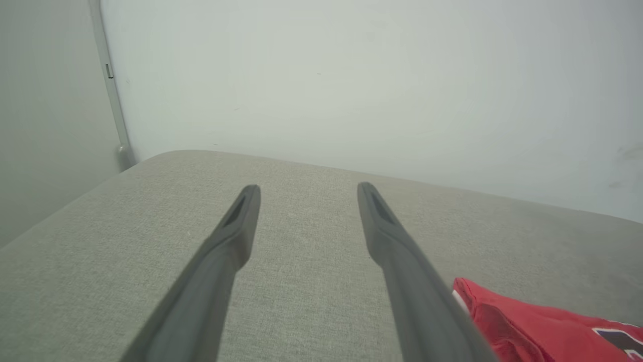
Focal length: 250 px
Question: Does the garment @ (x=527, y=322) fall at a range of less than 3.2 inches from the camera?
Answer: no

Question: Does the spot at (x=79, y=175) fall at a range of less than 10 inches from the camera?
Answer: no

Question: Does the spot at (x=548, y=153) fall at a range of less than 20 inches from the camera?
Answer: no

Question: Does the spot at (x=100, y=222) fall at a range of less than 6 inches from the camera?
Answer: no

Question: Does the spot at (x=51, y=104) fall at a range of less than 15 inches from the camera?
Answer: no

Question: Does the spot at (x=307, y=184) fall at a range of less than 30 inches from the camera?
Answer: yes

